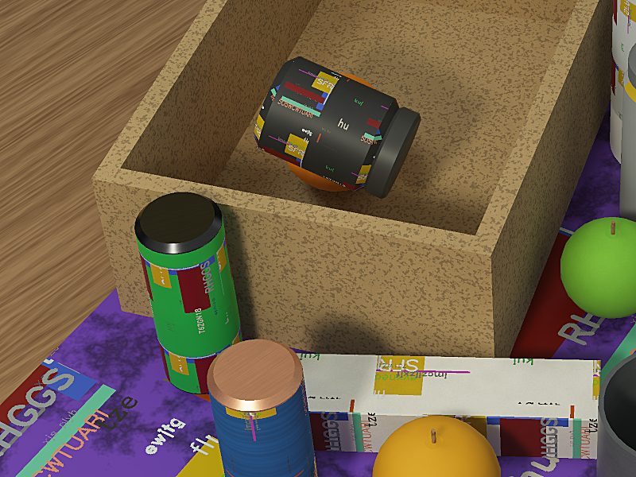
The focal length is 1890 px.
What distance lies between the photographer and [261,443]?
1.04m

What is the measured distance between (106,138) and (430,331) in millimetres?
347

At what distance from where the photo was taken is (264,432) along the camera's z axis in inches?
40.64

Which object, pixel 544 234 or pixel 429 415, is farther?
pixel 544 234

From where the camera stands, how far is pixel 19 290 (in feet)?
4.23

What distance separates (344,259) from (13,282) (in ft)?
0.88

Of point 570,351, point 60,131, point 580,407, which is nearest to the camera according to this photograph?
point 580,407

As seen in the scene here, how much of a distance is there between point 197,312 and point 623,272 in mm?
267

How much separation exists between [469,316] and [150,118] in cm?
24.6

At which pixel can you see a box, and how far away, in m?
[458, 389], 1.141 m

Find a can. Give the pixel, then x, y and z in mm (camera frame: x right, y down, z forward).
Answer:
(188, 285), at (-77, 28, 1132)

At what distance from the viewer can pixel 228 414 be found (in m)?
1.03

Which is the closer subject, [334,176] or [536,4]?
[334,176]

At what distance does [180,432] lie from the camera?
1185 millimetres

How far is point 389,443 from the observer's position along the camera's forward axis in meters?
1.09

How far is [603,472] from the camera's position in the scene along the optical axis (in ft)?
3.50

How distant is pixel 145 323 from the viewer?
1.26 m

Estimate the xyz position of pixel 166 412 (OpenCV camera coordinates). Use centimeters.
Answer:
(-9.6, 11.0, 119.8)

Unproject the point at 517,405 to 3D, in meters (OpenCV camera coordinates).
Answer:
(0.119, 0.100, 1.128)
